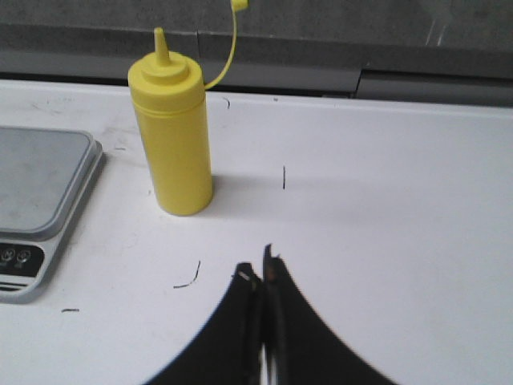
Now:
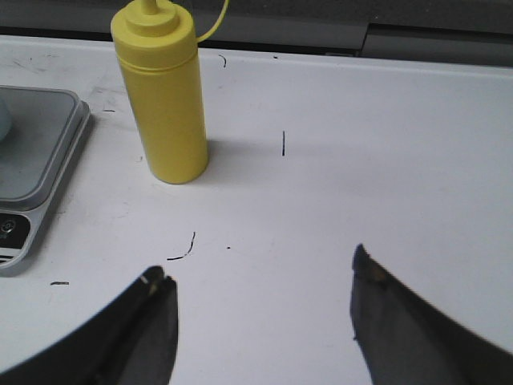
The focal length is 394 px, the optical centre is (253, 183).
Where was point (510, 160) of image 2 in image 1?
[498, 194]
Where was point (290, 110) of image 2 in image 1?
[289, 147]
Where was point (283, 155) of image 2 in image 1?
[284, 188]
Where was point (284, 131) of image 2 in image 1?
[284, 166]
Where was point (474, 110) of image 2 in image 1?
[463, 147]
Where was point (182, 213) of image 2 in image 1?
[187, 244]
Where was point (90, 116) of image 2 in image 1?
[103, 154]
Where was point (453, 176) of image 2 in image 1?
[444, 209]
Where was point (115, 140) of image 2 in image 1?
[125, 176]
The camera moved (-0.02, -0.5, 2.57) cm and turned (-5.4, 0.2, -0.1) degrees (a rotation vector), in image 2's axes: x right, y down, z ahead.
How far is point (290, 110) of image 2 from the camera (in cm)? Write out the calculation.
Match in image 1: (289, 147)
Lens distortion: small
With the camera's turn undone = (289, 147) rotated by (5.4, -0.2, 0.1) degrees = (288, 109)
Parallax in x = 288 - 290 = -2 px, too small to triangulate
Estimated depth: about 48.0 cm
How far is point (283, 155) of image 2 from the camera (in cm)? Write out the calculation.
Match in image 1: (284, 188)
Lens distortion: small
With the camera's turn undone = (284, 188) rotated by (5.4, -0.2, 0.1) degrees = (283, 151)
Parallax in y = 151 - 155 = -4 px, too small to triangulate
Estimated depth: about 43.7 cm
